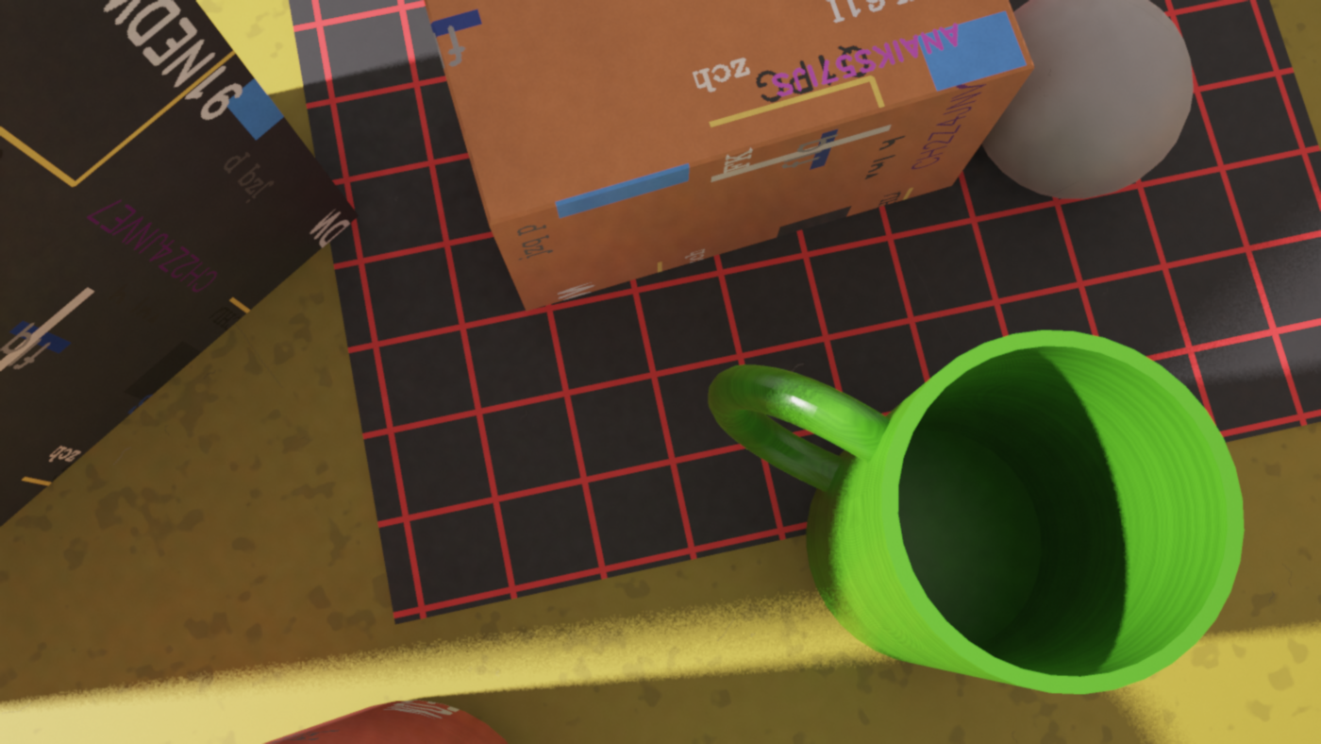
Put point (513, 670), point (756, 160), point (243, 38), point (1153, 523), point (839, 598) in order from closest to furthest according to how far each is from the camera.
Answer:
point (1153, 523)
point (756, 160)
point (839, 598)
point (513, 670)
point (243, 38)

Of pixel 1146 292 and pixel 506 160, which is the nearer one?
pixel 506 160

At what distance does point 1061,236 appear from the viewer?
351mm

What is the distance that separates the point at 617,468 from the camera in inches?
13.27

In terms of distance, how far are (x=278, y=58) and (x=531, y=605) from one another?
0.178 metres

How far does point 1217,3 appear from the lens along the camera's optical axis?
1.197 ft

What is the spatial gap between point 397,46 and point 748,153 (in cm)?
14.0

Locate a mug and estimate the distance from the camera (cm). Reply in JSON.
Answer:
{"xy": [1011, 510], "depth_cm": 33.1}

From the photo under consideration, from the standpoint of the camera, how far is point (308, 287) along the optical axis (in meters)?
0.347

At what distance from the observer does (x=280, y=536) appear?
1.095 feet

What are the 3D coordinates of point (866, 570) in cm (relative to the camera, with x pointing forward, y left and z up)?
(24.8, -4.2, -4.1)

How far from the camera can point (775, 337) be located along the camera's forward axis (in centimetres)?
34.4

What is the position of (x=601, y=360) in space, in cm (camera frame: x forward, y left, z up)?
(34.3, 1.7, 0.3)

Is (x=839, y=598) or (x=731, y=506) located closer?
(x=839, y=598)

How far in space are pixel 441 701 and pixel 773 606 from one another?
0.093m

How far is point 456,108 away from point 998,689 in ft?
0.679

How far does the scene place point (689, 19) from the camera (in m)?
0.276

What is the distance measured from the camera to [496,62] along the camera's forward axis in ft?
0.900
